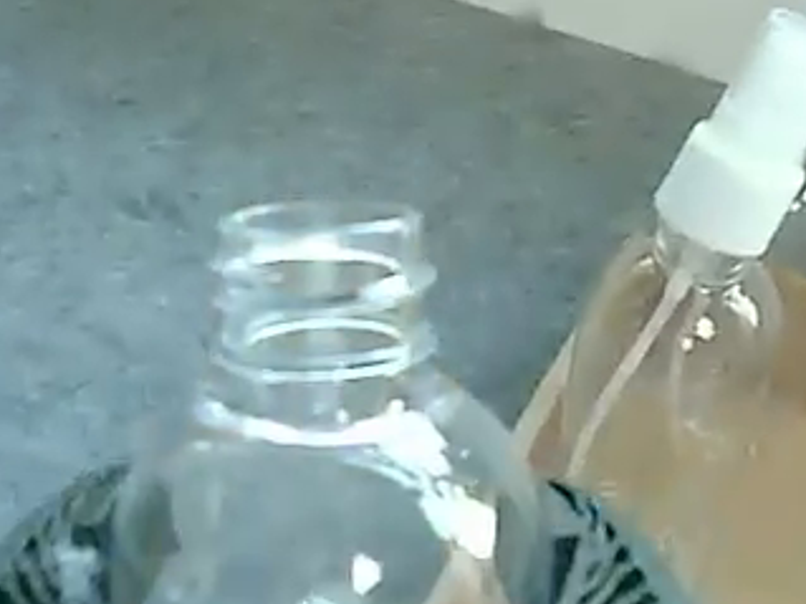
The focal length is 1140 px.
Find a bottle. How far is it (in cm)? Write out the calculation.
Pixel: (673, 355)
Edge pixels: (620, 254), (777, 292)
Size in the image = √((777 - 620)² + (292 - 254)²) = 162 px
Physical size ≈ 3.2 cm
Distance from the camera = focal length × physical size / size in the image = 1140 × 3.2 / 162 = 22.5 cm
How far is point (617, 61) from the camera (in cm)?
47.7
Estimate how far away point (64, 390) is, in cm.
32.7
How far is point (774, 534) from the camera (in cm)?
29.4
